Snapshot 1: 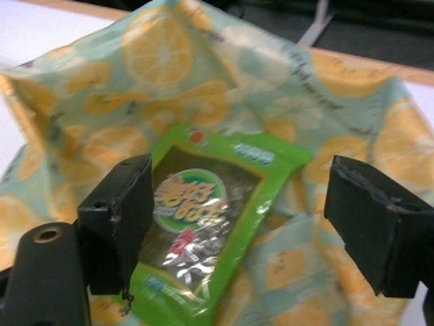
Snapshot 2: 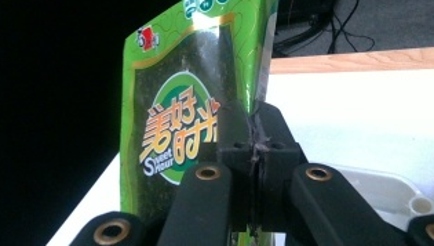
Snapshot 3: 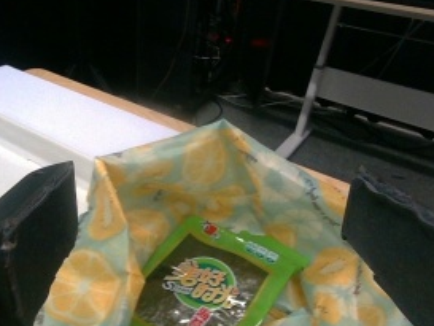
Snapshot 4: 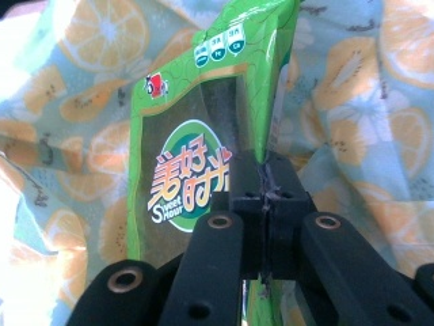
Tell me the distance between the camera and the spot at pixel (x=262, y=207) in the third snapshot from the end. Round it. 8 cm
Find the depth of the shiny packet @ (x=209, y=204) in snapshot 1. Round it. 20 cm
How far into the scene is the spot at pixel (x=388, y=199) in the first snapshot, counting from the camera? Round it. 7 cm
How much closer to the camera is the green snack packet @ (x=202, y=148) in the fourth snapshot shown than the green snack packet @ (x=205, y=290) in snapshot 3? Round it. 14 cm
